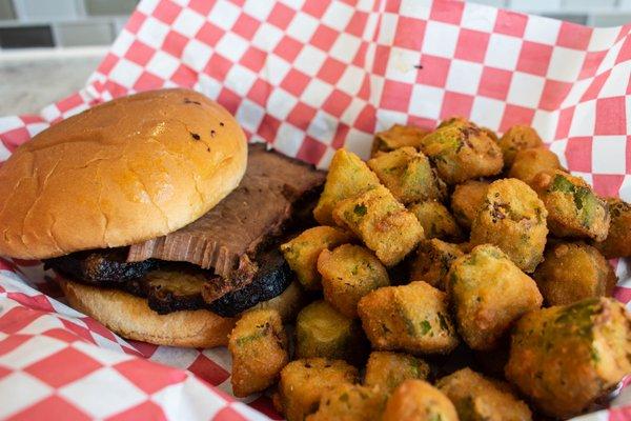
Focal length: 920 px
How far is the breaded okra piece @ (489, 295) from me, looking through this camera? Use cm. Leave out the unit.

34.2

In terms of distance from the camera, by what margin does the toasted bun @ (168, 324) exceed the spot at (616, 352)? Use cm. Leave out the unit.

8.7

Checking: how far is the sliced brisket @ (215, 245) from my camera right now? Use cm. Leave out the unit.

39.6

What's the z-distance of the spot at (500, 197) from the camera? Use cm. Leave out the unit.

37.6

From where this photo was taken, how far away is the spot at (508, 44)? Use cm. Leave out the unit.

50.2

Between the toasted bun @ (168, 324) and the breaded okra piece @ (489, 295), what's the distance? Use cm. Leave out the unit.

14.5

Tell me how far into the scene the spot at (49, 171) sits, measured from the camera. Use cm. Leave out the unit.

40.0

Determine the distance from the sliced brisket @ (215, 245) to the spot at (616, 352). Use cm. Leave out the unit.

17.0

